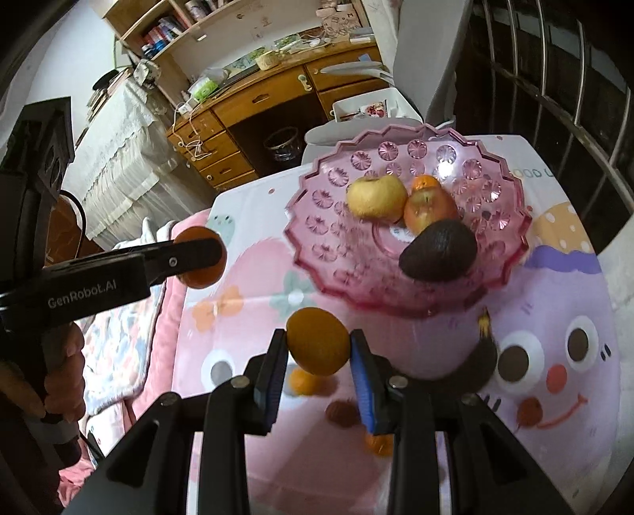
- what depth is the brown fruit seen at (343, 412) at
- 202 mm
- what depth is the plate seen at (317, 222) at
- 290 mm
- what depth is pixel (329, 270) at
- 245 mm
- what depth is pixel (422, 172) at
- 297 mm
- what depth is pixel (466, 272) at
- 189 mm
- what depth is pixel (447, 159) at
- 268 mm
